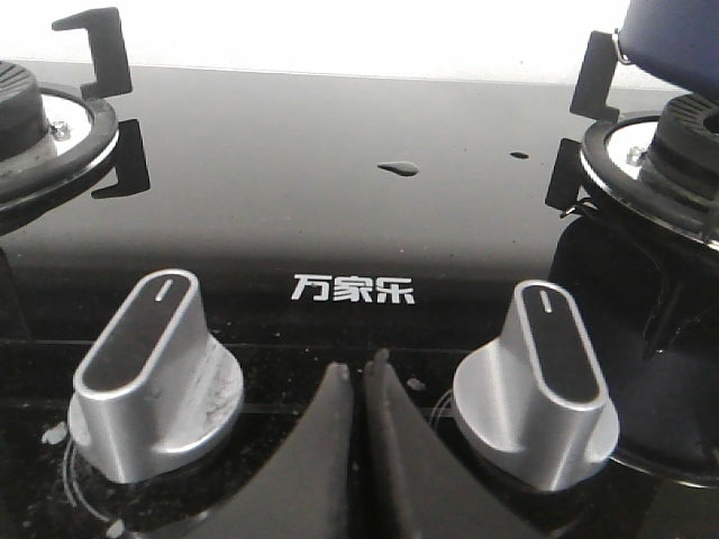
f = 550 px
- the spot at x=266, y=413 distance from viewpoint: 160 mm
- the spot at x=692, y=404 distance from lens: 174 mm
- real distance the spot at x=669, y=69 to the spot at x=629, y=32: 37 mm
